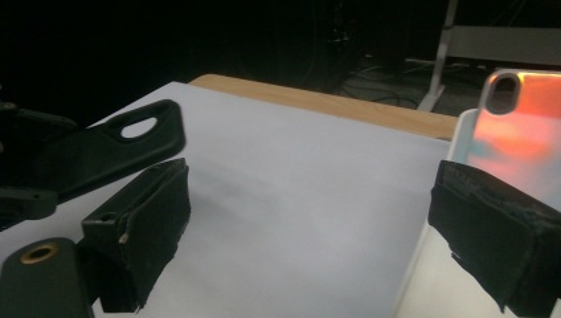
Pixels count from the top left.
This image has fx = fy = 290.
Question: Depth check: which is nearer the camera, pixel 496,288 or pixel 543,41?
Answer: pixel 496,288

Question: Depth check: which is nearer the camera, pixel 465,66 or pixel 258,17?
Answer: pixel 258,17

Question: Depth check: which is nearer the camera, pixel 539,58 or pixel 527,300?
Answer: pixel 527,300

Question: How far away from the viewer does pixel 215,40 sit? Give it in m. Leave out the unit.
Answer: 1.52

